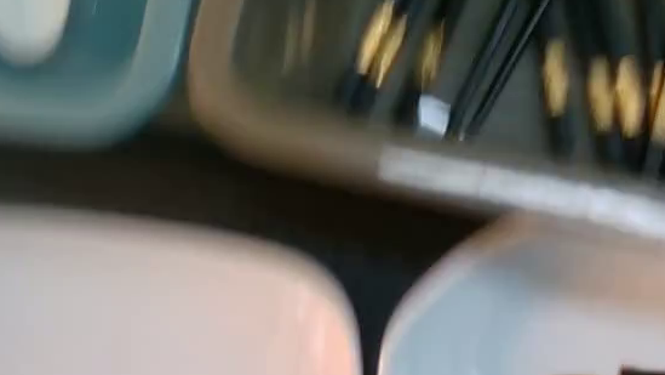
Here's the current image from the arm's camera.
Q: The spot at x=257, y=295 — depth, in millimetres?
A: 394
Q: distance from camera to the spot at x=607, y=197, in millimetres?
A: 311
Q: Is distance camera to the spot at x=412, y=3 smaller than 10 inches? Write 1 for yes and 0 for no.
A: 0
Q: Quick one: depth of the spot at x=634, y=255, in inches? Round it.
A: 15
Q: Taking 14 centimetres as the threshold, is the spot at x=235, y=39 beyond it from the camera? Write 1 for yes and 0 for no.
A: 1
